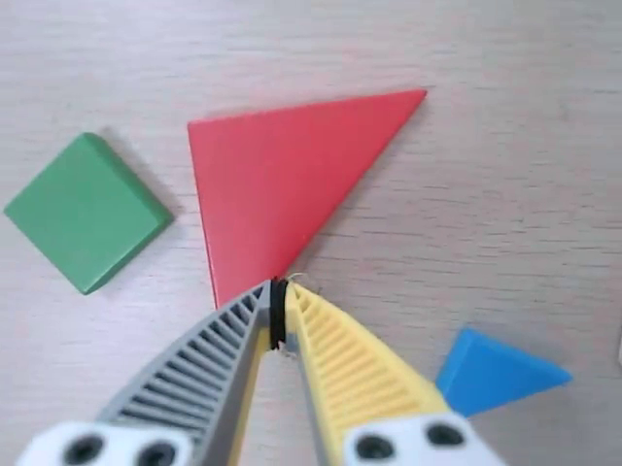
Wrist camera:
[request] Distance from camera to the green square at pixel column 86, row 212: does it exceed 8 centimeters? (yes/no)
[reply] Yes
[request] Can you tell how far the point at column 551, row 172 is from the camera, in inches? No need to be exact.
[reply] The camera is 5 inches from the point at column 551, row 172.
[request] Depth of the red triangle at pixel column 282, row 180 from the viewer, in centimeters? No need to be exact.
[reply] The camera is 13 centimeters from the red triangle at pixel column 282, row 180.
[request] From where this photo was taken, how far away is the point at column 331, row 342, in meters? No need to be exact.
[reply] 0.10 meters.
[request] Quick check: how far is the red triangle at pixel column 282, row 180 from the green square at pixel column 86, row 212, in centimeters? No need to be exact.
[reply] I'd say 6 centimeters.
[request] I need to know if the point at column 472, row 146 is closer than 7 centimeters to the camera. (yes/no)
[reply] No
